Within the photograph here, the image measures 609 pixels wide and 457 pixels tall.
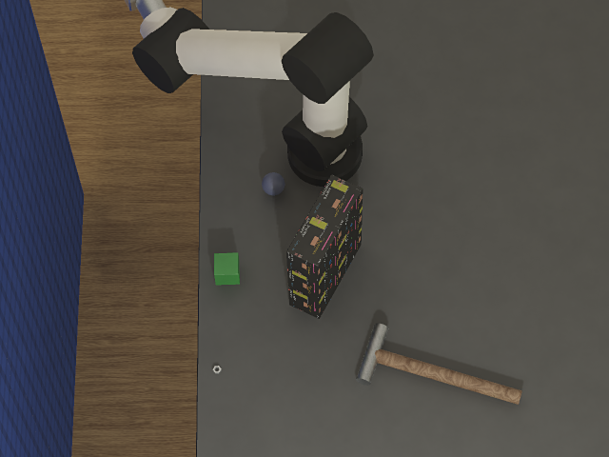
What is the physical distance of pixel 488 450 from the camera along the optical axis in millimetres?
2946

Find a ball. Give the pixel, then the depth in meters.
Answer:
[273, 184], 3.142 meters

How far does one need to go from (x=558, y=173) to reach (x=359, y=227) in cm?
41.5

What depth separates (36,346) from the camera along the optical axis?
3391mm

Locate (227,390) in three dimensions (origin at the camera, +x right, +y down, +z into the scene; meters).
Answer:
(-0.135, 0.285, 3.004)

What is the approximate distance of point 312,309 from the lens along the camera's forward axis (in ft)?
9.977

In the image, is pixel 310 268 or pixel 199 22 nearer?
pixel 310 268

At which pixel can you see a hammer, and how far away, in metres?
(425, 369), 2.989 metres

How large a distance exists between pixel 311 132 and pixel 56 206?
84.3cm

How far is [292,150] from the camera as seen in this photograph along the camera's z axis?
10.345 ft

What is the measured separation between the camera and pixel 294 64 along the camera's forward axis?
2.869 meters

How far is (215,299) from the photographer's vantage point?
308.4 cm

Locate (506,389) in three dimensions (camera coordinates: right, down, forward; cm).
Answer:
(35.2, 28.0, 296.9)

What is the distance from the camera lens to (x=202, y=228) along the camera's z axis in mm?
3149

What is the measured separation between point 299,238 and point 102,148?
4.603 ft

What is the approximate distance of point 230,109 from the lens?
3262 mm

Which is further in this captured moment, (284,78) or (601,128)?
(601,128)

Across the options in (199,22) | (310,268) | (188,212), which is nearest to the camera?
(310,268)

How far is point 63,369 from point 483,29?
1.192 metres
